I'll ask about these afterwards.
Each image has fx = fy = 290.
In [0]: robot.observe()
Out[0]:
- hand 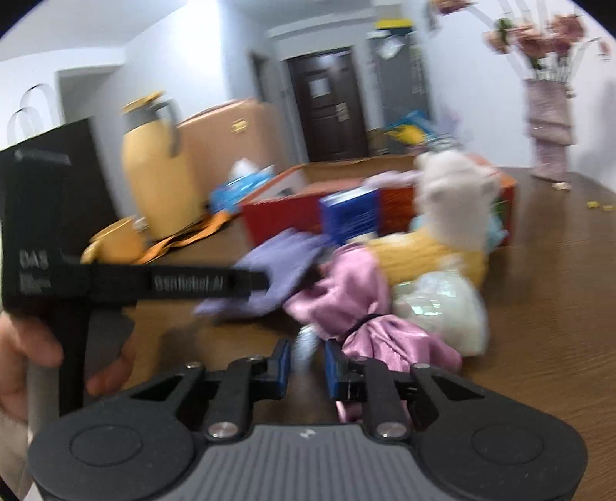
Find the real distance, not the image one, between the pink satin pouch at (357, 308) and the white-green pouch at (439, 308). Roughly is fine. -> Close to 5 centimetres.
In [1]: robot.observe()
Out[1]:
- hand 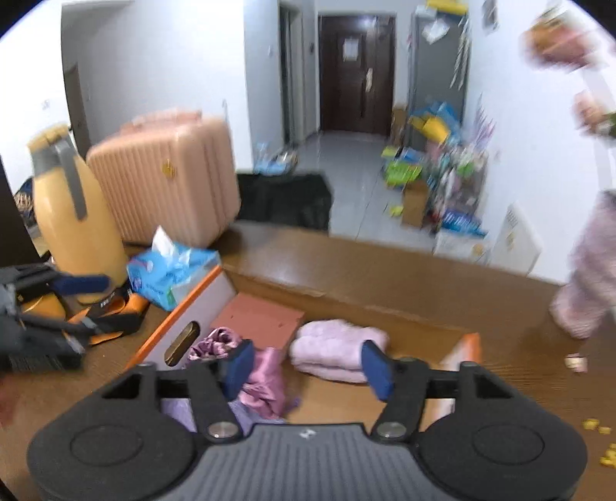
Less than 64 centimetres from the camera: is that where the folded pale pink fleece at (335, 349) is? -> Yep
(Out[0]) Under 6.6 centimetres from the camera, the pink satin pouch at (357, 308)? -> Nope
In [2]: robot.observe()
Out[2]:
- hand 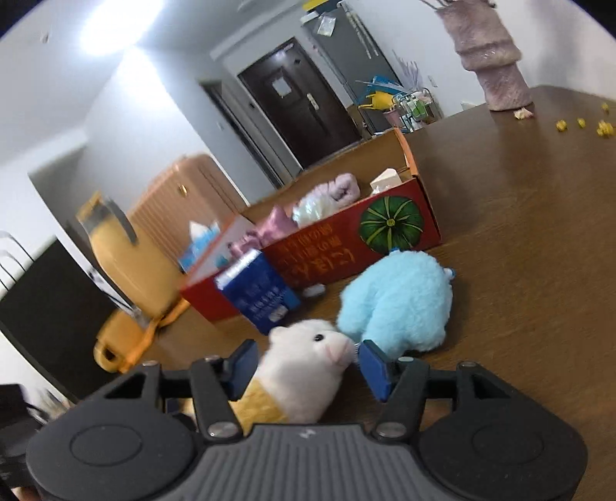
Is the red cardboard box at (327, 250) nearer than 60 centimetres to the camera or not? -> Yep
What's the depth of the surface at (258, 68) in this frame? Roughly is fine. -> 372 centimetres or so.
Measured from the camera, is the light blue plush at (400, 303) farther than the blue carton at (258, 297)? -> Nope
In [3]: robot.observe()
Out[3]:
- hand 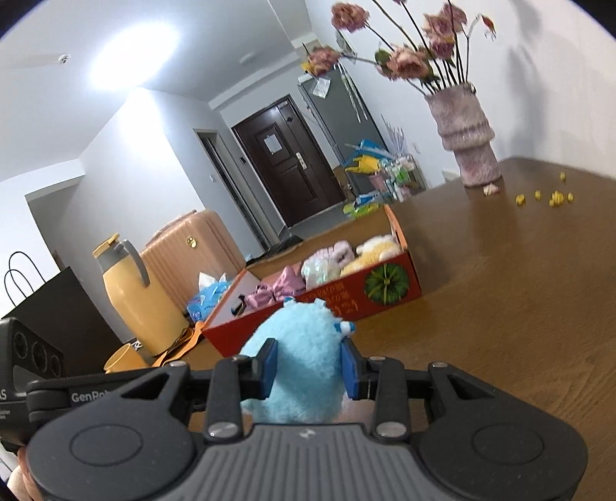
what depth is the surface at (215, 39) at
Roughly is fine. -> 219 centimetres.
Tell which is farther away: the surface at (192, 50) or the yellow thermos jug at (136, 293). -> It's the surface at (192, 50).
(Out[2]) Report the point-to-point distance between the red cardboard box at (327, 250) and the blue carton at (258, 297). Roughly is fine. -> Just about 8 centimetres.
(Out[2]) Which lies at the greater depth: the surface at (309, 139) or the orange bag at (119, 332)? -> The surface at (309, 139) is further.
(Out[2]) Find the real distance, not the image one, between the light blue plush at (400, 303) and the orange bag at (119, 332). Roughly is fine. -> About 58 centimetres.
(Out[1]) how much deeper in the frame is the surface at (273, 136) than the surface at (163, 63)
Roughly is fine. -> The surface at (273, 136) is 92 centimetres farther back.
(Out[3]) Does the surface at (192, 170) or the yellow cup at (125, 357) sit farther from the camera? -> It would be the surface at (192, 170).
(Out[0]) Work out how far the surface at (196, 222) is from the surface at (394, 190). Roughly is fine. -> Best guess: 43 centimetres.
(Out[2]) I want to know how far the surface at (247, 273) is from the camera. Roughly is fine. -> I'd estimate 26 centimetres.
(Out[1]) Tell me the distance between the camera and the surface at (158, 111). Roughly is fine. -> Around 244 centimetres.
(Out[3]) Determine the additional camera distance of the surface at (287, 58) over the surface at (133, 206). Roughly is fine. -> 72 centimetres more distance.
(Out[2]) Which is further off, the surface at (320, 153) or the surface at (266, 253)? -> It would be the surface at (320, 153).
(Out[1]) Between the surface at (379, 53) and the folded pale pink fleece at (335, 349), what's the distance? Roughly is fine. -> Just about 456 centimetres.
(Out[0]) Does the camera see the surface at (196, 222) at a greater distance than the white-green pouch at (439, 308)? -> Yep
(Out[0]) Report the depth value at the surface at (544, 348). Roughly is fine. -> It's roughly 15 centimetres from the lens.
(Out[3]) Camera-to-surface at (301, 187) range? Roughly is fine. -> Roughly 479 centimetres from the viewpoint.
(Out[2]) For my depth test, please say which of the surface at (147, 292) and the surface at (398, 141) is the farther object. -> The surface at (147, 292) sits farther back.
